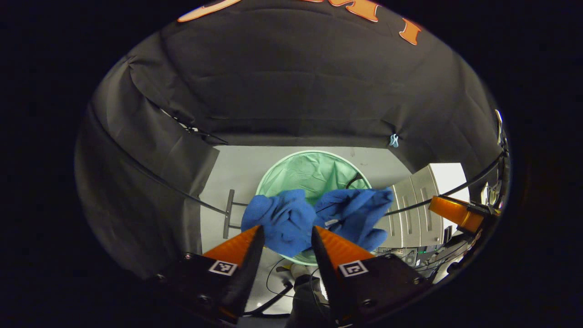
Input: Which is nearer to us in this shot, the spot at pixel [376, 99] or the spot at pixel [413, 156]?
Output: The spot at pixel [376, 99] is in front.
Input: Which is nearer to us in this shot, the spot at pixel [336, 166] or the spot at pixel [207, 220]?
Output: The spot at pixel [336, 166] is in front.
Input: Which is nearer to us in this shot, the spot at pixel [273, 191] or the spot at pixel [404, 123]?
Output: The spot at pixel [273, 191] is in front.
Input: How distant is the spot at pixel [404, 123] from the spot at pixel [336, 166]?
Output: 32.8 in
